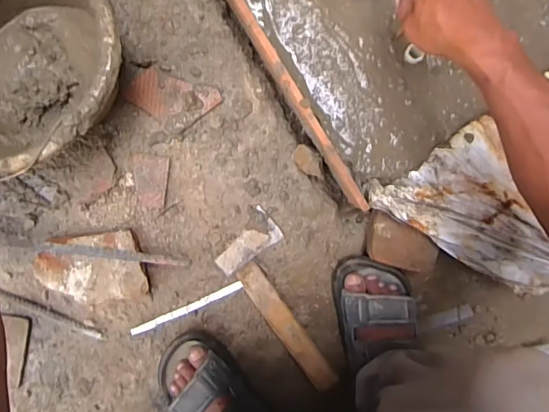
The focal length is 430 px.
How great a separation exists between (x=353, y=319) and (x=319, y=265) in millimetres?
92

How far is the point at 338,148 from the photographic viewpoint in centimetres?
55.8

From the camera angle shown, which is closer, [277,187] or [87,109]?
[87,109]

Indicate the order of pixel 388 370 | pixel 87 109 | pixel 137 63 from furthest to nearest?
pixel 137 63 → pixel 388 370 → pixel 87 109

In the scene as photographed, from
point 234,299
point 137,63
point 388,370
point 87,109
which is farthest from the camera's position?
point 234,299

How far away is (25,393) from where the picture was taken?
2.100 ft

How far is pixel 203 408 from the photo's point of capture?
0.599 metres

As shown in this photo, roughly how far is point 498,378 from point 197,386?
1.402ft

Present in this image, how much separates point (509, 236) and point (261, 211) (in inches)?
12.95

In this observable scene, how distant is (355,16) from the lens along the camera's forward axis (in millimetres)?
562

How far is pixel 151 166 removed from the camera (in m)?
0.600

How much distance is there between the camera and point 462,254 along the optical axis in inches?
22.94

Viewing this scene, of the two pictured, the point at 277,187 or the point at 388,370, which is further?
the point at 277,187

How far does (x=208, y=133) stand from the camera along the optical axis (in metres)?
0.604

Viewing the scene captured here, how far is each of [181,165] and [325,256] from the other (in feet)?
0.814

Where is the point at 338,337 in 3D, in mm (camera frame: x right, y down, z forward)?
(97, 198, 654)

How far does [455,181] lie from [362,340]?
247 mm

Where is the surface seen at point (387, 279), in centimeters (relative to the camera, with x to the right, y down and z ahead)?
(16.6, 10.8, 63.3)

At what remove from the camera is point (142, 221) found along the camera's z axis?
2.022 feet

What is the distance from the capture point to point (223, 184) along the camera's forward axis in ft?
2.036

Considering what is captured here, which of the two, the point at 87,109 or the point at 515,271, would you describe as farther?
the point at 515,271

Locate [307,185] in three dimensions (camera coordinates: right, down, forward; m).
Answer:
(0.048, -0.029, 0.630)

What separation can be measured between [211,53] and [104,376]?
49.2 cm
